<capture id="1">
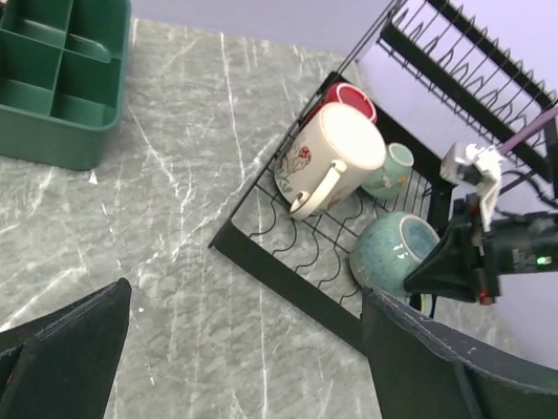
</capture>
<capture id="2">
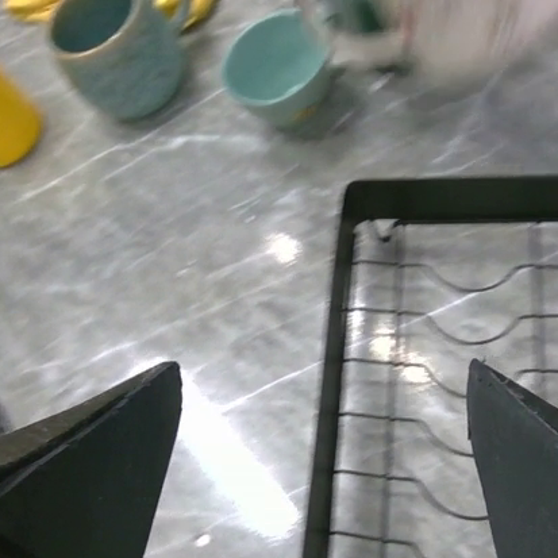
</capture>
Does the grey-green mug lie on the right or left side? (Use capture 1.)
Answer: right
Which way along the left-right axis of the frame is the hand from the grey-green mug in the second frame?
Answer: right
